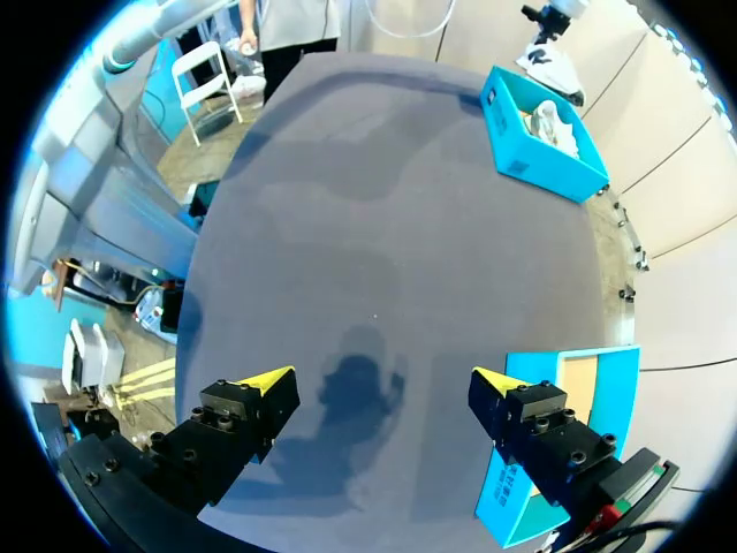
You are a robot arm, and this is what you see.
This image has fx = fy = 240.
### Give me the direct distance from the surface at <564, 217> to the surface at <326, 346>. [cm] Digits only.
63.0

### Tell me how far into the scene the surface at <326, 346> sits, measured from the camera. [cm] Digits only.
37.8

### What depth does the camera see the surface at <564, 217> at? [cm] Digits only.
48.2

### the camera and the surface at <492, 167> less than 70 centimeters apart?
yes

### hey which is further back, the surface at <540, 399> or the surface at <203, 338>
surface at <203, 338>

